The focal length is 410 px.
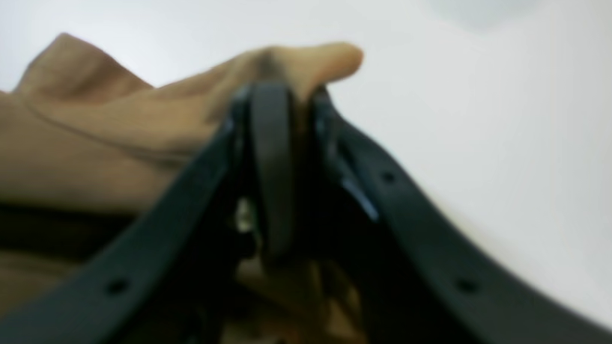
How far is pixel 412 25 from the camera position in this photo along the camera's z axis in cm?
21.4

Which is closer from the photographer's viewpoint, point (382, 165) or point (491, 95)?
point (382, 165)

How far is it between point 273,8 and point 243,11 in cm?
1.7

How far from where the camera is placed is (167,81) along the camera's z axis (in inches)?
8.63

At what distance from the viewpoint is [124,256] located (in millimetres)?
65

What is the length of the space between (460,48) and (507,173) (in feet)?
0.221

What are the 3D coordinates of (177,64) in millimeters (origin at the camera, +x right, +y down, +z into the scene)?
(-71, -59, 221)

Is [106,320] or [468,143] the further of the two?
[468,143]

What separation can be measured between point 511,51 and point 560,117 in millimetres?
40

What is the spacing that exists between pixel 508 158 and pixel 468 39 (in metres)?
0.066

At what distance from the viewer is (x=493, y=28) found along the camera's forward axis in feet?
0.687

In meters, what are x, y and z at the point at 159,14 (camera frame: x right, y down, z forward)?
(-0.086, -0.093, 0.234)

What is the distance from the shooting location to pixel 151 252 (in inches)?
2.61

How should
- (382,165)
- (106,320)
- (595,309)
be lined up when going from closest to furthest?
1. (106,320)
2. (382,165)
3. (595,309)

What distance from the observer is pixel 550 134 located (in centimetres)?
18.9

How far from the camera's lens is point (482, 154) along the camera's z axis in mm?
189

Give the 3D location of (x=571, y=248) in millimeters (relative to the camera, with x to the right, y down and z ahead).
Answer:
(109, 31, 174)

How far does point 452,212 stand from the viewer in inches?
7.19

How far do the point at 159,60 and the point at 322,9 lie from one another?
0.095 m

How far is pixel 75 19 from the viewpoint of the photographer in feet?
0.788

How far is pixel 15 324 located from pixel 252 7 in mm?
210

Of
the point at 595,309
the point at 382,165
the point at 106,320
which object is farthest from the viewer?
the point at 595,309
